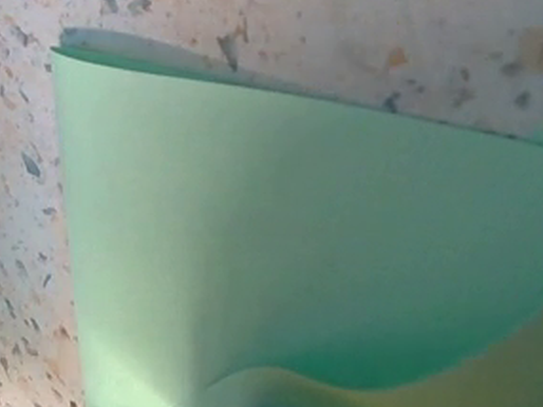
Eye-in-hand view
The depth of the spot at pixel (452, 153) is 6.4 cm.
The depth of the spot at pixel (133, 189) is 9.2 cm.
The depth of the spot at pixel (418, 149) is 6.6 cm.
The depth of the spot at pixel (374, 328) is 7.5 cm.
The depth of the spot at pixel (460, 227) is 6.6 cm.
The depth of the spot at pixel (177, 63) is 8.1 cm.
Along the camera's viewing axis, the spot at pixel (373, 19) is 6.5 cm out.
